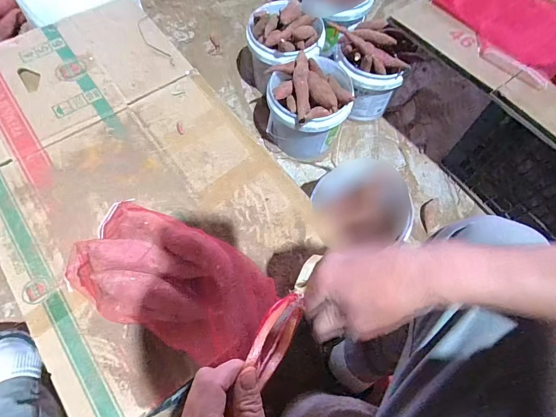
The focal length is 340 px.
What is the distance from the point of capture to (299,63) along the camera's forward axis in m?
0.81

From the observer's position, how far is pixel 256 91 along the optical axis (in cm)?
107.5

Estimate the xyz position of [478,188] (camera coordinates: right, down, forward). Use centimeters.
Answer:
(54.9, -5.3, 92.7)

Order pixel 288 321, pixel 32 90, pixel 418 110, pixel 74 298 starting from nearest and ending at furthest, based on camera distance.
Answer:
pixel 288 321 < pixel 74 298 < pixel 32 90 < pixel 418 110

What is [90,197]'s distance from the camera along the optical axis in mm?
555

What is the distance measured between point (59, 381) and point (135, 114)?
43.9 cm

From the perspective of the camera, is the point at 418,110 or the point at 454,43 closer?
the point at 454,43

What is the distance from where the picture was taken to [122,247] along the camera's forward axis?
1.449ft

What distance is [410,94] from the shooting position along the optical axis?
3.615 feet

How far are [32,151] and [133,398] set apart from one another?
1.448ft

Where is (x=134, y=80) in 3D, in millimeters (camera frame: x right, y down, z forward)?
(-278, -249, 656)

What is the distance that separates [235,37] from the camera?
45.79 inches

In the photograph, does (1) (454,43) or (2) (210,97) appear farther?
(1) (454,43)

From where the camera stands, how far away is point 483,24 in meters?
0.74

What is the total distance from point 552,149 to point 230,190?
25.82 inches

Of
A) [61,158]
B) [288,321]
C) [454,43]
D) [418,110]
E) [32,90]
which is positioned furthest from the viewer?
[418,110]

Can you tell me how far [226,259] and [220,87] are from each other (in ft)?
2.54

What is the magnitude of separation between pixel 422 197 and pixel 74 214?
0.83 meters

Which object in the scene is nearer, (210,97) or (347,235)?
(210,97)

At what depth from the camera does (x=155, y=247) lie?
450mm

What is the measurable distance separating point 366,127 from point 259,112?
33.2 centimetres

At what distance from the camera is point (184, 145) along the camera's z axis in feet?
1.95

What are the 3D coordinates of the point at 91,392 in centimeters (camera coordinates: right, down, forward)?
(-23.9, 23.6, 43.5)
